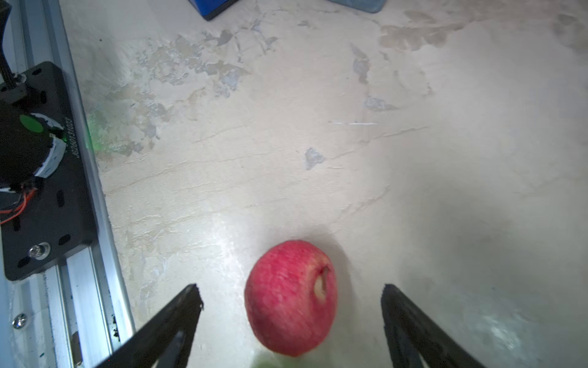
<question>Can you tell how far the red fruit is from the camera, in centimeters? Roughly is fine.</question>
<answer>10 cm.</answer>
